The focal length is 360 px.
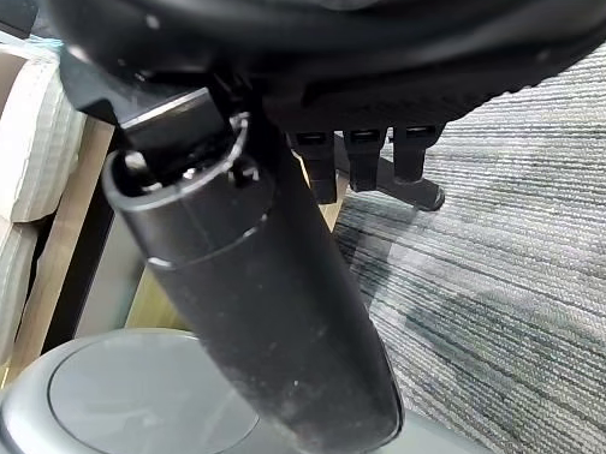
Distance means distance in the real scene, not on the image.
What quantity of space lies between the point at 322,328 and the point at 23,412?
0.104 meters

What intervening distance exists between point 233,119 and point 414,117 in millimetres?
34

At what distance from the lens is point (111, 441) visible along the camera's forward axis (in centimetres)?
11.5

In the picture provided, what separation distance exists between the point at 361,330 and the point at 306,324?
0.049 feet

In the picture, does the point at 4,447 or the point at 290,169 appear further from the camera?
the point at 4,447

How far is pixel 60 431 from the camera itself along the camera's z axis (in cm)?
11.2

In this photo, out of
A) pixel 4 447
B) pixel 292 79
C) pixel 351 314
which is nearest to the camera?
pixel 292 79

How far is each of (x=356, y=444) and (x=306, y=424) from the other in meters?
0.016

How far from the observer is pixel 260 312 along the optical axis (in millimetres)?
66

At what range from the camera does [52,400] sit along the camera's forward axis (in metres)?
0.120

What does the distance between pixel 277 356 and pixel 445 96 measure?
5.6 centimetres

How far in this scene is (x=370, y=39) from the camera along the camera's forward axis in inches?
1.81

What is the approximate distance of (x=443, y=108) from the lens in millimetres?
64

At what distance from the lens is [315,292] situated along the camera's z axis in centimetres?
6.9

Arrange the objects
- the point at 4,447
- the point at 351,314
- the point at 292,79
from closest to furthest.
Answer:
the point at 292,79, the point at 351,314, the point at 4,447

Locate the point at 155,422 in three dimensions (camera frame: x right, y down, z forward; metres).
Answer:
(-0.048, 0.064, 0.124)

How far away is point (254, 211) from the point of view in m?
0.059

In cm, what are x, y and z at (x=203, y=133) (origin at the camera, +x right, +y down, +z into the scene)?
(-1.6, -1.5, 5.7)

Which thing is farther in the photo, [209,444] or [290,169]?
[209,444]

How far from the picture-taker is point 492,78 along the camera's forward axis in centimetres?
5.3

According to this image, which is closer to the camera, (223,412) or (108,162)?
(108,162)

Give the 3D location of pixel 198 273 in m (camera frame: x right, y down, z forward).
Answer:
(-0.017, 0.008, 0.061)
